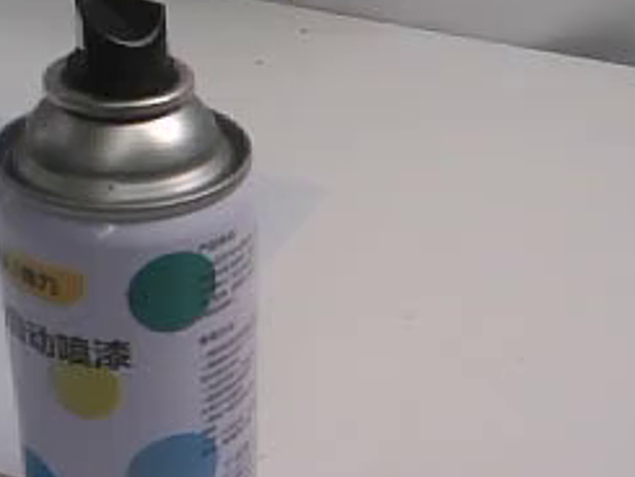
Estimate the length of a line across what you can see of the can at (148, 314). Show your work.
Actual size ~ 5.8 cm
Edges: (7, 320), (258, 311)
Size in the image = sqrt((258 - 7)**2 + (320 - 311)**2) = 251 px
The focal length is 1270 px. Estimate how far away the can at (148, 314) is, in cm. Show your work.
Depth = focal length * actual size / size in the image = 1270 * 5.8 / 251 = 29.3 cm
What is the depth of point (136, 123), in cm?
27.2
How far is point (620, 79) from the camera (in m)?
0.697
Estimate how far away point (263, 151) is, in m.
0.593
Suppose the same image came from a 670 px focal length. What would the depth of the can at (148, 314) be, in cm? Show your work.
Depth = focal length * actual size / size in the image = 670 * 5.8 / 251 = 15.5 cm
